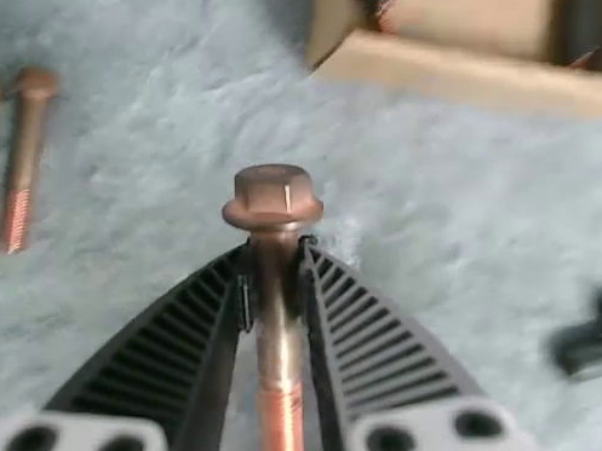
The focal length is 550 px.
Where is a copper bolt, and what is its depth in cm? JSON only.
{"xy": [38, 86], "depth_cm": 21.8}
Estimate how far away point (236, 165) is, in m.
0.246
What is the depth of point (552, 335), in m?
0.276
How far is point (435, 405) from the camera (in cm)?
7.6
